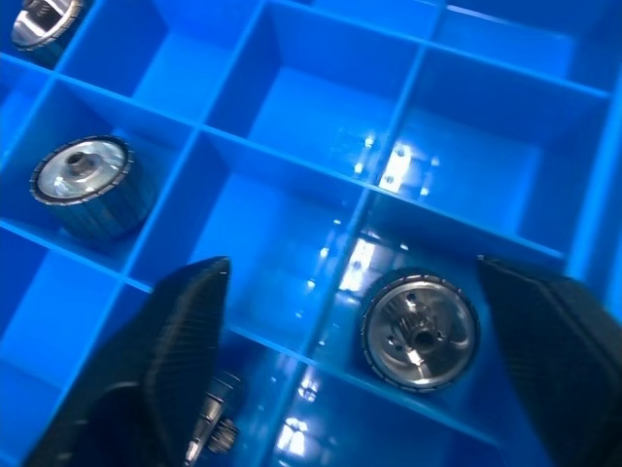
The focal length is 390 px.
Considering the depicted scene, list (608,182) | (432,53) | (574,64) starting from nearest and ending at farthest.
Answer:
(608,182), (432,53), (574,64)

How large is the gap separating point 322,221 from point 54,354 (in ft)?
0.357

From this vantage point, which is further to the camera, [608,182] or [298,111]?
[298,111]

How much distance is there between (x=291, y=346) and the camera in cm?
11.2

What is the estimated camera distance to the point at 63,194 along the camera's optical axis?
123 mm

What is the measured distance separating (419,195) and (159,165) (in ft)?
0.327

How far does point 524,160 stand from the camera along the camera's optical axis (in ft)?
0.449

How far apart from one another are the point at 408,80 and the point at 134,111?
0.298 ft

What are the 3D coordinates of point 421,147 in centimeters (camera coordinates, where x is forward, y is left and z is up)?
(14.4, -4.1, 3.4)

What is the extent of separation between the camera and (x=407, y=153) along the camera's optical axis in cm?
14.4

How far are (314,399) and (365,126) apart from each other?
0.328 feet

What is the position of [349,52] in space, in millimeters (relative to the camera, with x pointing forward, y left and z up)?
(133, -13, 65)

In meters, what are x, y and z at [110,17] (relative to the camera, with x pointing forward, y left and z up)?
(0.138, 0.073, 0.080)

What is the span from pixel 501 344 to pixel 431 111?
91mm

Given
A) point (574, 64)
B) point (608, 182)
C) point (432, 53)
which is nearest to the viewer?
point (608, 182)

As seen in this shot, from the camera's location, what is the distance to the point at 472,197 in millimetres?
139

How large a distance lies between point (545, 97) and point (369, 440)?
120mm

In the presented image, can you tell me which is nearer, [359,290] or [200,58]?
[359,290]

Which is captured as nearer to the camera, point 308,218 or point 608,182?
point 608,182

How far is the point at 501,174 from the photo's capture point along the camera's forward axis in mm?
139

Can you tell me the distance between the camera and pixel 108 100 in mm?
127

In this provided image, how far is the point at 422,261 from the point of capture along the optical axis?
0.134m

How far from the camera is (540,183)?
0.430ft
